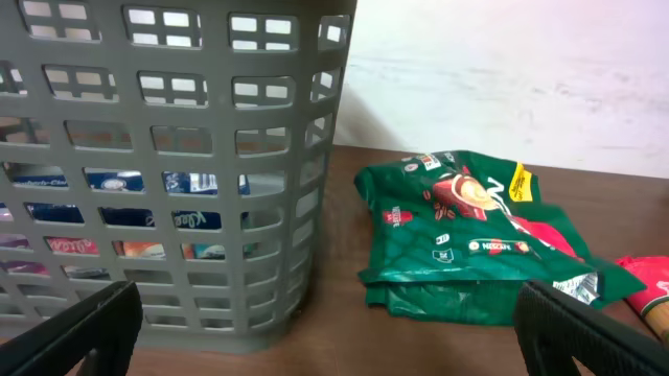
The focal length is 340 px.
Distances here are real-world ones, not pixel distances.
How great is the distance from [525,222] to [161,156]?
36.3 cm

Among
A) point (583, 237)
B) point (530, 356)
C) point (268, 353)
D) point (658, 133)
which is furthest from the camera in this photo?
point (658, 133)

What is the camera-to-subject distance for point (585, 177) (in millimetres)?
576

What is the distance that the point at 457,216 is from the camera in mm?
317

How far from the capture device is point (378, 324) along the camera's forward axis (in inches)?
11.66

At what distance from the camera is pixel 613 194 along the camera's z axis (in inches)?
20.87

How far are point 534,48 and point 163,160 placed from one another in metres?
0.56

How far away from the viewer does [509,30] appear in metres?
0.50

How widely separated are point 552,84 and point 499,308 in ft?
1.37

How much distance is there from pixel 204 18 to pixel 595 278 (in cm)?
33.3

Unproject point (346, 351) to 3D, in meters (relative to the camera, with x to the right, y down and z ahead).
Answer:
(0.012, 0.133, 0.272)

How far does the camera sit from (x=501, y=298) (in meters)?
0.28

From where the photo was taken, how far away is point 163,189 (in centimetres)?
16.5

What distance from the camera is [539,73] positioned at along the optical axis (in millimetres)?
527

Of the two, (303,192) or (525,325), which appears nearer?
(525,325)

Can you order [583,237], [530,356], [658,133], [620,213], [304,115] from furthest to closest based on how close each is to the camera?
[658,133] > [620,213] > [583,237] > [304,115] > [530,356]

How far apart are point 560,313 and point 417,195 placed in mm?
293

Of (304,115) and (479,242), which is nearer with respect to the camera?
(304,115)

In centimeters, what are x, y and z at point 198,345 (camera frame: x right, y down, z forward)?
(-10.3, 12.3, 26.0)

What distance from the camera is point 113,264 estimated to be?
19.7cm

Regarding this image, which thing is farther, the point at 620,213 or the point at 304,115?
the point at 620,213

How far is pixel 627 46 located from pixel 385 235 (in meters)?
0.49

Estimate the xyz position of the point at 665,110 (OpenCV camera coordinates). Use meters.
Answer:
(0.533, -0.122, 0.538)
